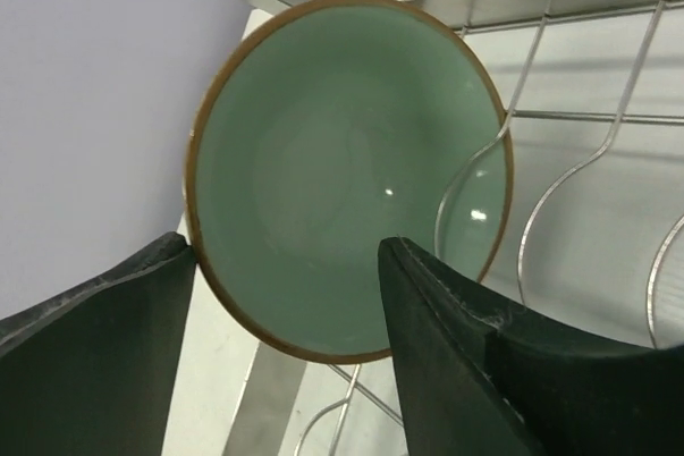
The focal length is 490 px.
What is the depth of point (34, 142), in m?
0.520
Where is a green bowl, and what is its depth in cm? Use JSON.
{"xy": [351, 109], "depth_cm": 17.9}
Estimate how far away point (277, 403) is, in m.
0.227
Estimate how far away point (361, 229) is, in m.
0.189
